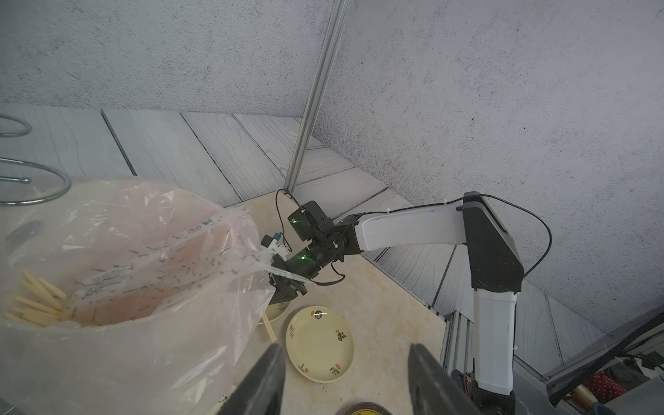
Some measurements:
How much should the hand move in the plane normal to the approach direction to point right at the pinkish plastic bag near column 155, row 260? You'd move 0.227 meters left and 0.082 meters down.
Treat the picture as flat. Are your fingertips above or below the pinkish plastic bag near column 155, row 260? The fingertips appear below the pinkish plastic bag near column 155, row 260 in the picture.
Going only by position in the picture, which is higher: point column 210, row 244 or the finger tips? In the picture, point column 210, row 244 appears higher than the finger tips.
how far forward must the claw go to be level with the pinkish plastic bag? 0.171 meters forward.
